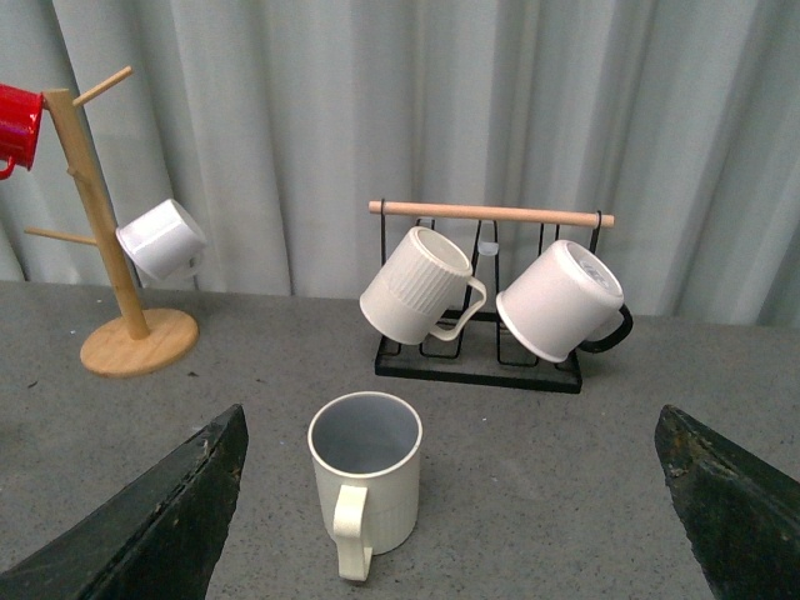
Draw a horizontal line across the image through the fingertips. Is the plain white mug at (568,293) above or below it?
above
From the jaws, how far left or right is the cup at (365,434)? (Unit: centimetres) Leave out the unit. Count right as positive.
-3.7
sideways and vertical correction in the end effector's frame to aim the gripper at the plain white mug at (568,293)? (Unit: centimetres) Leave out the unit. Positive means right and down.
(14.2, 14.5)
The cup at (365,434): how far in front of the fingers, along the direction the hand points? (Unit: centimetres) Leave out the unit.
22.1
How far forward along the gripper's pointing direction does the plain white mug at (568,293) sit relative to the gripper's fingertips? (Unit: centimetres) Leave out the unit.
31.9
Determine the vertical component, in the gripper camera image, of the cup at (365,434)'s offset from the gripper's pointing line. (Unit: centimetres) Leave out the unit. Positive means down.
22.1
